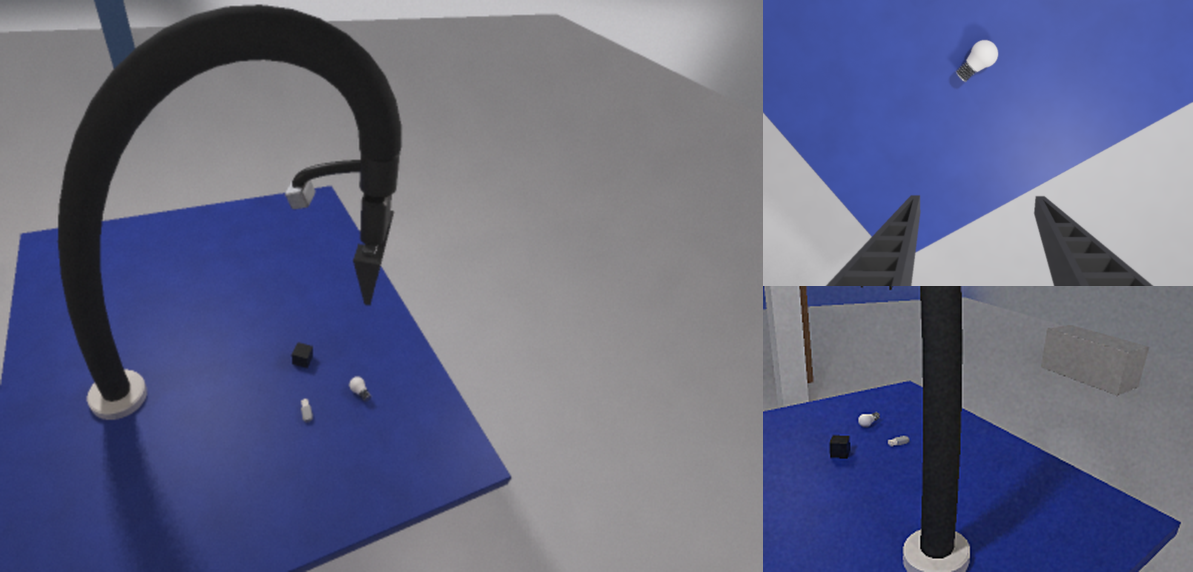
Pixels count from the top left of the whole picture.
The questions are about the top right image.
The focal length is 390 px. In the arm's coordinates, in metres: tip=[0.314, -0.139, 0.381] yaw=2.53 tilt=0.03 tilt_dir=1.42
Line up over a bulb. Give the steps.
Bulb: pixel (978, 59)
Going straight down, the gripper lands at: (960, 60)
Error right in the picture ≈ 0.017 m
Error up in the picture ≈ 0.007 m
Picture right, in the arm's axes = (cos(yaw), sin(yaw)) = (cos(2.53), sin(2.53)) = (-0.819, 0.574)
Picture up, in the arm's axes = (-sin(yaw), cos(yaw)) = (-0.574, -0.819)
Move = error right * picture right + error up * picture up = 0.017 * (-0.819, 0.574) + 0.007 * (-0.574, -0.819) = (-0.018, 0.004) m
New position = tip + move = (0.314, -0.139) + (-0.018, 0.004) = (0.296, -0.135) m
Distance to move = sqrt((-0.018)^2 + 0.004^2) = 0.018 m
Lined up to begin with (within 0.02 m)? 0.018 < 0.02, so yes
